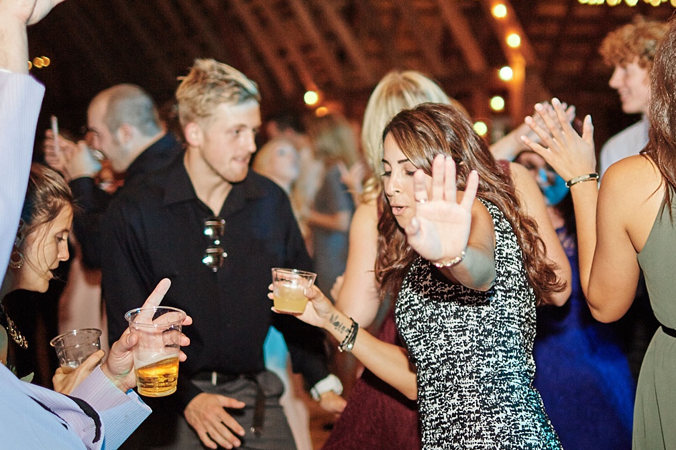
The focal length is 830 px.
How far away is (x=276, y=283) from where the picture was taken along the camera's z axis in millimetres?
1867

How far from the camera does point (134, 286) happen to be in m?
2.36

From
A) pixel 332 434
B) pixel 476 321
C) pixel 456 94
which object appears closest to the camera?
pixel 476 321

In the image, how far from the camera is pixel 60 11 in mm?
5897

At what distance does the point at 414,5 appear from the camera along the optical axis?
8.77 m

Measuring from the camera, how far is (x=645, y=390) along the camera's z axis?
166 cm

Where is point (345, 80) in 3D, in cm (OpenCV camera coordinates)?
(10, -165, 942)

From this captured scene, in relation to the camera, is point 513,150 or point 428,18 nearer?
point 513,150

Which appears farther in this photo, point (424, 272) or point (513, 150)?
point (513, 150)

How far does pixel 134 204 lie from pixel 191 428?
0.63m

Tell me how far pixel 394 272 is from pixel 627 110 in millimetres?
1677

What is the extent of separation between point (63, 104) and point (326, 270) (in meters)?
6.43

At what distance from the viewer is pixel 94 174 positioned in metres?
3.96

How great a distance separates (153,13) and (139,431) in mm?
9581

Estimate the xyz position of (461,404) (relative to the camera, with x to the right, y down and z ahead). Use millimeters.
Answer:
(246, 358, 1627)

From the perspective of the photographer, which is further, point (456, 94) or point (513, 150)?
point (456, 94)

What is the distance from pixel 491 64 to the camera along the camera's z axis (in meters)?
9.20

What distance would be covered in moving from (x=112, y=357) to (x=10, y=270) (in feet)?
1.02

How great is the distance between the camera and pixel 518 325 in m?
1.68

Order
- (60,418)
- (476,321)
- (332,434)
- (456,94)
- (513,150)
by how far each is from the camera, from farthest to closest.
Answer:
(456,94) → (513,150) → (332,434) → (476,321) → (60,418)

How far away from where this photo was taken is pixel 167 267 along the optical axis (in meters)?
2.35

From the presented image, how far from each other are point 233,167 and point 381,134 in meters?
0.43

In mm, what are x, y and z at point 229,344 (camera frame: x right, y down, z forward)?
(-291, 327, 2311)
